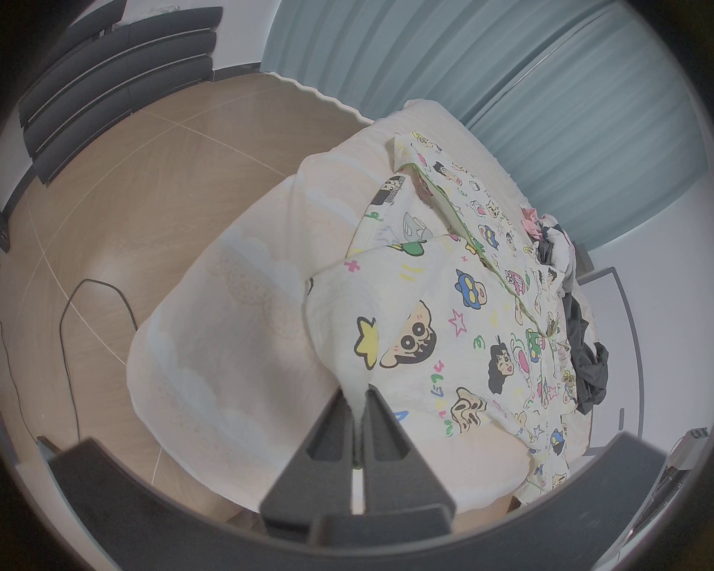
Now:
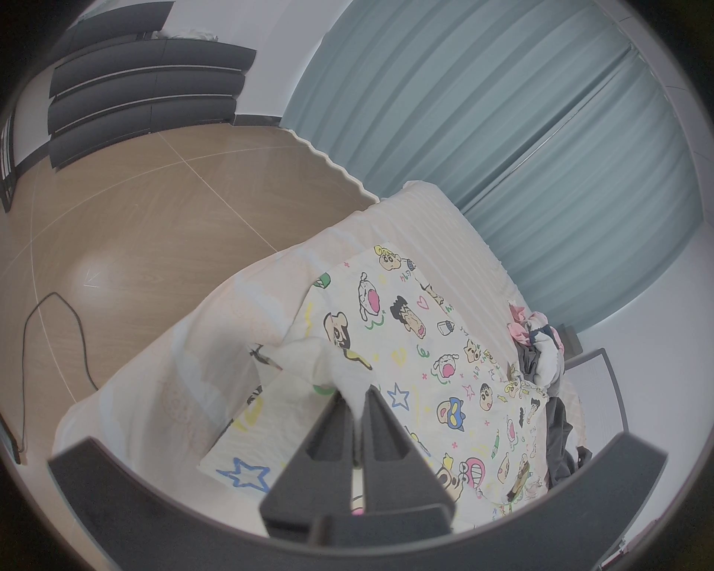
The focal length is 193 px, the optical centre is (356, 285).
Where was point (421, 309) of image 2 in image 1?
[452, 182]
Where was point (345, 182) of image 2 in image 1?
[340, 112]
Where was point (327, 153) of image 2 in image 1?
[315, 87]
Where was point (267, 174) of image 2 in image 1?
[264, 116]
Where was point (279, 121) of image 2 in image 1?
[258, 66]
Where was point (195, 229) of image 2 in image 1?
[211, 177]
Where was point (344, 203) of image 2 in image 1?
[346, 130]
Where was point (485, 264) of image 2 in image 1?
[494, 171]
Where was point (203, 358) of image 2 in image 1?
[322, 185]
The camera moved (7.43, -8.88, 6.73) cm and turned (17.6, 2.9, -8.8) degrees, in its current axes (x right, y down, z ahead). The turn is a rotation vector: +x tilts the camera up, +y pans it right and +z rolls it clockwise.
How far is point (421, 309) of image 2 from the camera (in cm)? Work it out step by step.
In image 1: (452, 182)
Lens distortion: too large to triangulate
Depth by eye ≈ 26.1 cm
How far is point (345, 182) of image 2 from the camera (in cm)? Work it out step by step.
In image 1: (340, 112)
Lens distortion: too large to triangulate
Depth by eye ≈ 138.2 cm
